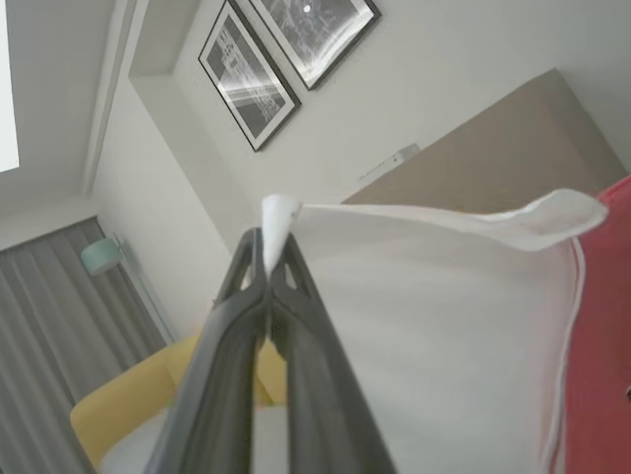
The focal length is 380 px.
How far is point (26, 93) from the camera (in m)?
2.15
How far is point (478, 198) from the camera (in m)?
0.97
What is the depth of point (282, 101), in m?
1.68
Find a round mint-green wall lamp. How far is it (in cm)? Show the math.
Position in the image: (102, 254)
Edges: (84, 264), (119, 246)
Size in pixels = sqrt((119 - 84)^2 + (264 - 246)^2) = 39 px
True size ≈ 29.0 cm
Depth = focal length * true size / size in pixels = 380 * 29.0 / 39 = 282.6 cm
